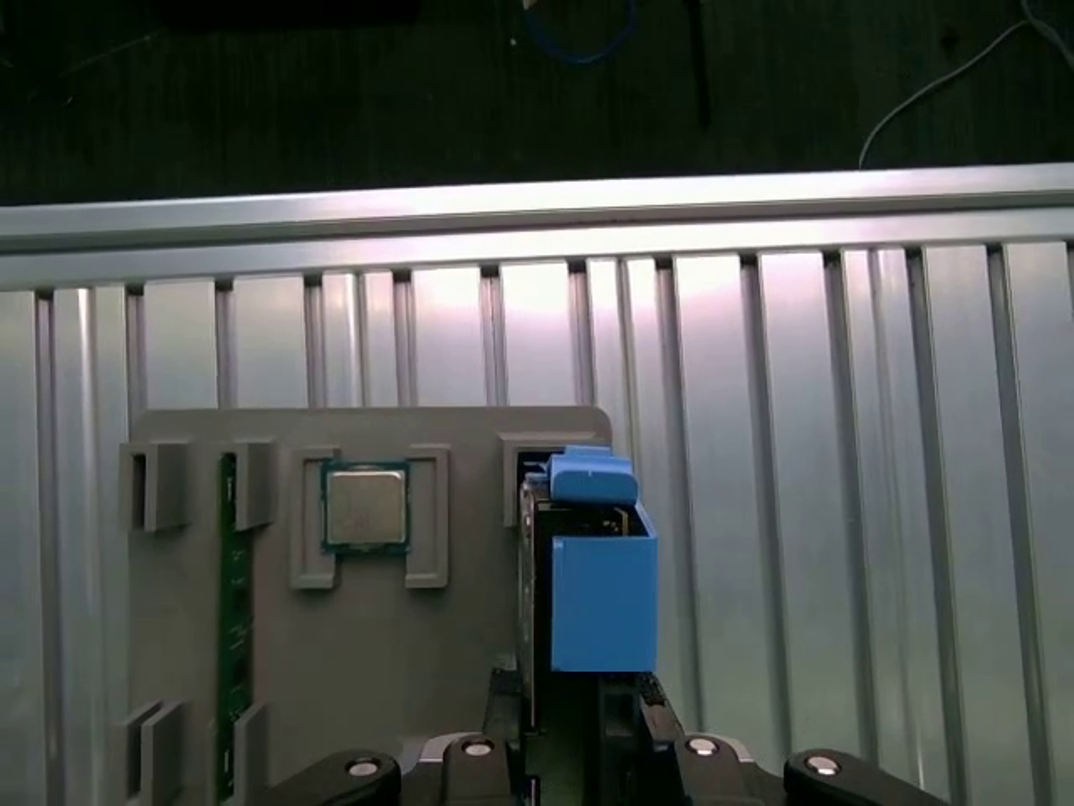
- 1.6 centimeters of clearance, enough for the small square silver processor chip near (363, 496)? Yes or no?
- no
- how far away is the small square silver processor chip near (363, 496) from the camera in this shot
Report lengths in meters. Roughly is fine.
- 0.27 meters
